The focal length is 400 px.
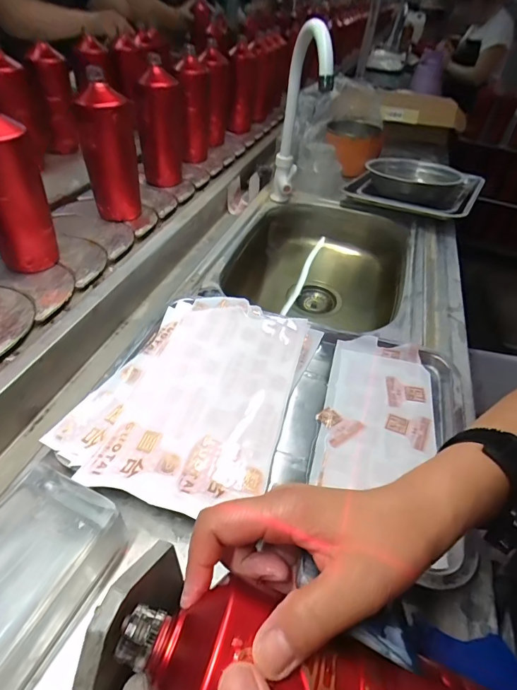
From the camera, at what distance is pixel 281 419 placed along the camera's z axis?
43.6 centimetres

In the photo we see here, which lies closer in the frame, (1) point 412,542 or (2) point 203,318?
(1) point 412,542

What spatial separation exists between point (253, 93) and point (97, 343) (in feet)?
2.965

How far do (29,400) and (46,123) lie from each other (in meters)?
0.683

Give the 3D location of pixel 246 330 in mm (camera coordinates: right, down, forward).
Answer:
(-16, -19, 532)

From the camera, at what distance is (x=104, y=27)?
1243 mm

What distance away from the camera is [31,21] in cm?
130.5

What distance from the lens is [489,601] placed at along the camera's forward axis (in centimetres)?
30.9

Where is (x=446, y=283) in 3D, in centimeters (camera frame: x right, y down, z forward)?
(30.6, -10.0, 65.1)

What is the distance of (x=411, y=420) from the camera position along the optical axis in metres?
0.436

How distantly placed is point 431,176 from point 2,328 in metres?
0.916

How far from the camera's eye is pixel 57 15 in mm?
1276

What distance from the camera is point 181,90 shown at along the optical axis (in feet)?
2.601

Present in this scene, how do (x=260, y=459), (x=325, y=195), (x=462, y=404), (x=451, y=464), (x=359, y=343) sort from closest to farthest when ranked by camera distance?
(x=451, y=464)
(x=260, y=459)
(x=462, y=404)
(x=359, y=343)
(x=325, y=195)

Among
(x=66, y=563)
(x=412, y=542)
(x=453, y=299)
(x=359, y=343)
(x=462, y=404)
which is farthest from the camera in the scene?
(x=453, y=299)

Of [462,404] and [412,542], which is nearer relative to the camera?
[412,542]

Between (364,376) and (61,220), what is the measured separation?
0.573 metres

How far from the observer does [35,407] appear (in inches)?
17.30

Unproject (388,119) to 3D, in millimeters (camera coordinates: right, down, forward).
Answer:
(386, -666, 1180)

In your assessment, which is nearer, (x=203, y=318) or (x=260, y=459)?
(x=260, y=459)

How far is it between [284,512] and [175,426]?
23.2cm

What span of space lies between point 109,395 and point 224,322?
178 mm

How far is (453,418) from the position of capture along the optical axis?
0.431 meters
